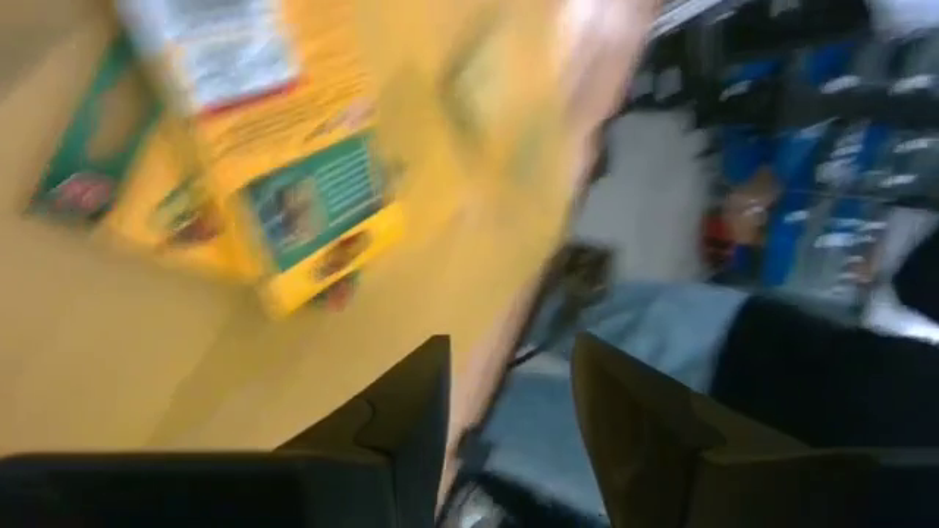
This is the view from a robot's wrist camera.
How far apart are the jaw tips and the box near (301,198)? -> 4.5 in
